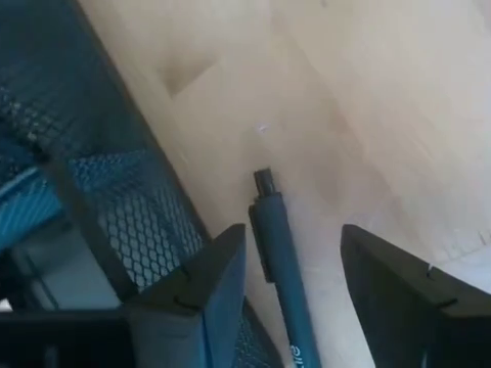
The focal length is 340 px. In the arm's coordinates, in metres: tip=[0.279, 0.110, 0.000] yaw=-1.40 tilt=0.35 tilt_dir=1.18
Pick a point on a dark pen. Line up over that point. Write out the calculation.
Dark pen: at (281, 268)
Going straight down, the gripper lands at: (310, 232)
Error right in the picture ≈ -0.009 m
Error up in the picture ≈ -0.012 m
Picture right, in the arm's axes = (cos(yaw), sin(yaw)) = (cos(-1.40), sin(-1.40)) = (0.170, -0.985)
Picture up, in the arm's axes = (-sin(yaw), cos(yaw)) = (0.985, 0.170)
Move = error right * picture right + error up * picture up = -0.009 * (0.170, -0.985) + (-0.012) * (0.985, 0.170) = (-0.013, 0.007) m
New position = tip + move = (0.279, 0.110) + (-0.013, 0.007) = (0.266, 0.117) m
Distance to move = sqrt((-0.013)^2 + 0.007^2) = 0.015 m
Already lined up (within 0.02 m)? 0.015 < 0.02, so yes
